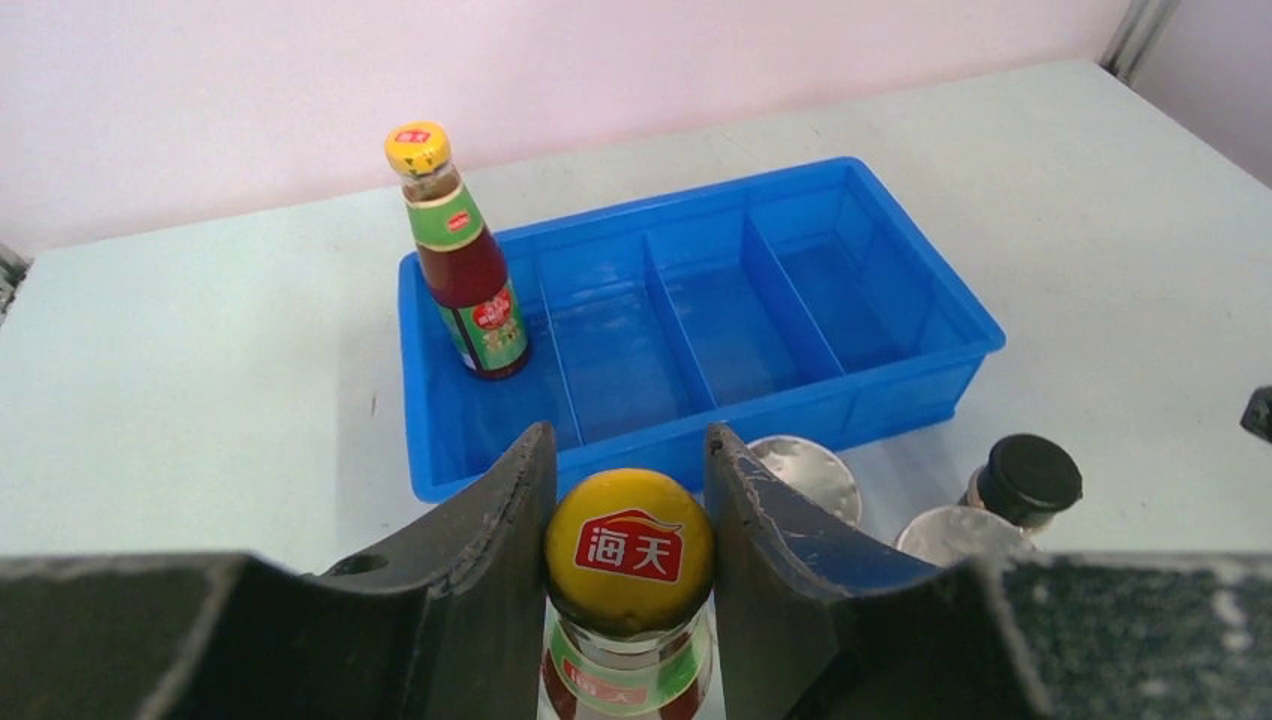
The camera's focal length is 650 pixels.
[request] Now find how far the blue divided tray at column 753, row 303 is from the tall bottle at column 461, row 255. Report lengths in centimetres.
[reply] The Euclidean distance from the tall bottle at column 461, row 255 to the blue divided tray at column 753, row 303 measures 23.5 centimetres.
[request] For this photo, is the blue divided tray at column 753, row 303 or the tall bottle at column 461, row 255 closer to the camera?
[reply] Looking at the blue divided tray at column 753, row 303 and the tall bottle at column 461, row 255, what sits nearer the lens is the tall bottle.
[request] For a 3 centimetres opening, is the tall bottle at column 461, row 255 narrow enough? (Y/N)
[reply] N
